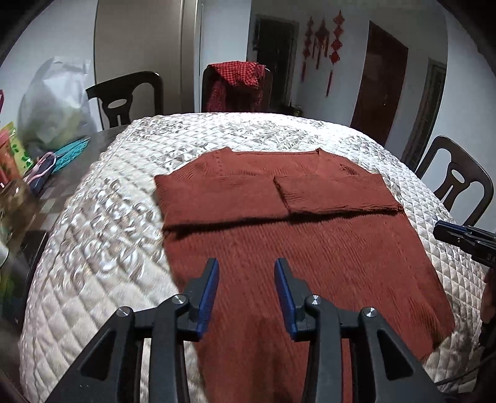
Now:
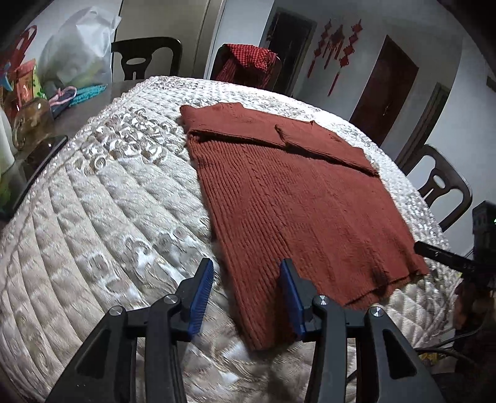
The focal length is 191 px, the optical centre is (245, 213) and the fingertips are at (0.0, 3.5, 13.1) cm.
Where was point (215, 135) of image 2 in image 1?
[194, 226]
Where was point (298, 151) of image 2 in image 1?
[306, 218]
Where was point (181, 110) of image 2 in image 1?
[156, 182]
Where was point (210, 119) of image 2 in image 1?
[188, 197]
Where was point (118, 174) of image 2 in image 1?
[98, 299]
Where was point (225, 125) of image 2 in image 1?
[208, 201]
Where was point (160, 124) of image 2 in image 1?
[135, 207]
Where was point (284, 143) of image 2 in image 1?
[287, 211]
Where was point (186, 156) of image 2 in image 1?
[165, 265]
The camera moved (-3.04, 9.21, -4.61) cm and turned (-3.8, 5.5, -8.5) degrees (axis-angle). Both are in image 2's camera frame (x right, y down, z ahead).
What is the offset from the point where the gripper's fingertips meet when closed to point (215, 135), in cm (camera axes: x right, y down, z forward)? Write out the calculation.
Same point in image 1: (194, 226)
Lens distortion: too large to triangulate
Estimated depth ~ 23.1 cm
Right of the camera ~ -3.9 cm
Down from the camera ~ -10.1 cm
From the fingertips = (right, down, depth) - fingertips = (-3.9, -10.1, 23.1) - (0.0, 3.5, 13.1) = (-3.9, -13.6, 10.0) cm
Between the fingers? no
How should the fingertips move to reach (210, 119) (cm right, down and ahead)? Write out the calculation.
Same point in image 1: (188, 197)
Lens distortion: too large to triangulate
Estimated depth ~ 25.6 cm
Right of the camera ~ -5.2 cm
Down from the camera ~ -13.8 cm
From the fingertips = (right, down, depth) - fingertips = (-5.2, -13.8, 25.6) - (0.0, 3.5, 13.1) = (-5.2, -17.3, 12.5) cm
Between the fingers? no
